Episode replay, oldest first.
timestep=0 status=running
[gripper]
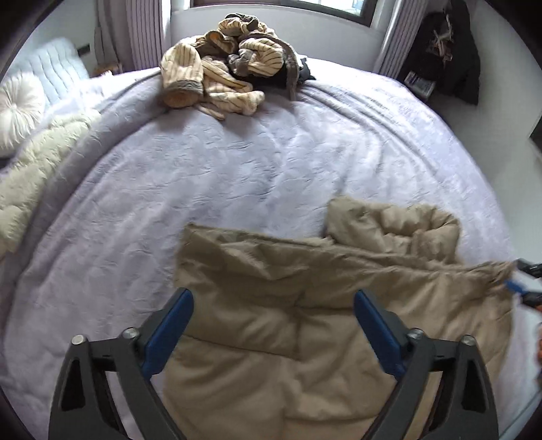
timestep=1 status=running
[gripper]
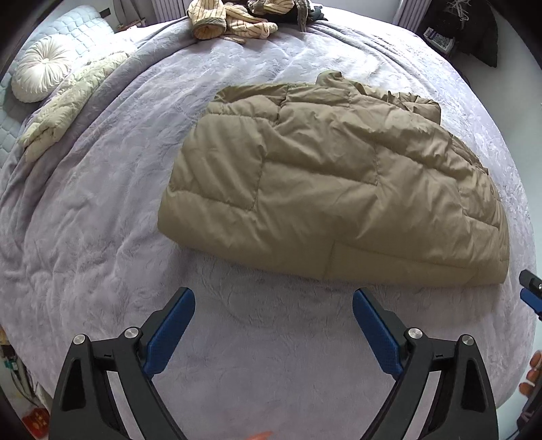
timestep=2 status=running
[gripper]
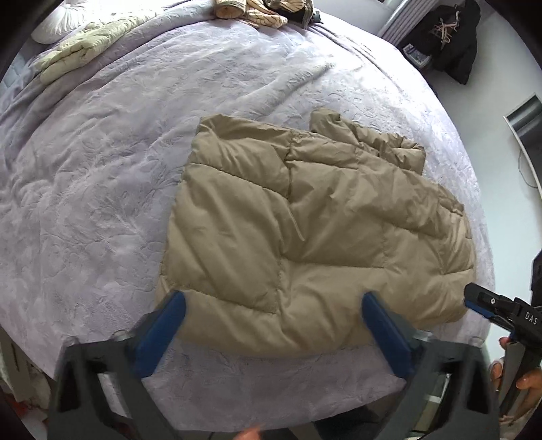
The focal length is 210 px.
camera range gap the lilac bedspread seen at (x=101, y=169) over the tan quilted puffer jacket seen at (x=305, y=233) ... 1.2 in.
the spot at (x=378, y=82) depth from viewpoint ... 19.5 in.
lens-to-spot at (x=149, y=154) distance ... 9.7 in.
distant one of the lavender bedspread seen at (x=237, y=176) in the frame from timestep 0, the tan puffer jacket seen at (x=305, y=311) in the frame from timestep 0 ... The lavender bedspread.
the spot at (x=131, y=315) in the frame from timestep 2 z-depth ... 7.0 in.
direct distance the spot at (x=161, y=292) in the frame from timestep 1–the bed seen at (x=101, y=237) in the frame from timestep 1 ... 6.0 in.
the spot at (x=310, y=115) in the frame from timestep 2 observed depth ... 13.2 in.
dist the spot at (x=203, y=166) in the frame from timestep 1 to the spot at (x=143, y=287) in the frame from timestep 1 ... 6.6 in.
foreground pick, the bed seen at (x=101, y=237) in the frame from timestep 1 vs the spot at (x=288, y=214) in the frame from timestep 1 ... The spot at (x=288, y=214) in the frame from timestep 1.
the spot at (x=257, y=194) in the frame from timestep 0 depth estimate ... 12.9 in.
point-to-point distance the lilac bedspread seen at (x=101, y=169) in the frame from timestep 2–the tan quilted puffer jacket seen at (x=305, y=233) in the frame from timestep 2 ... 11.7 in.
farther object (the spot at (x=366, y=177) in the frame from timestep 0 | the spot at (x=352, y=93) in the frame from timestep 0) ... The spot at (x=352, y=93) in the frame from timestep 0.
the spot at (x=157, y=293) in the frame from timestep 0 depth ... 9.4 in.
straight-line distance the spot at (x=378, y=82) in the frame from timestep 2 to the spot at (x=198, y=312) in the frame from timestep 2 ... 30.1 in.
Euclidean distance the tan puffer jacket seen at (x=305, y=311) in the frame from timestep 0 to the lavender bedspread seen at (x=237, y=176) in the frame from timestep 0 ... 9.5 in.
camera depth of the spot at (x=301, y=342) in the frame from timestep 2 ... 6.3 in.
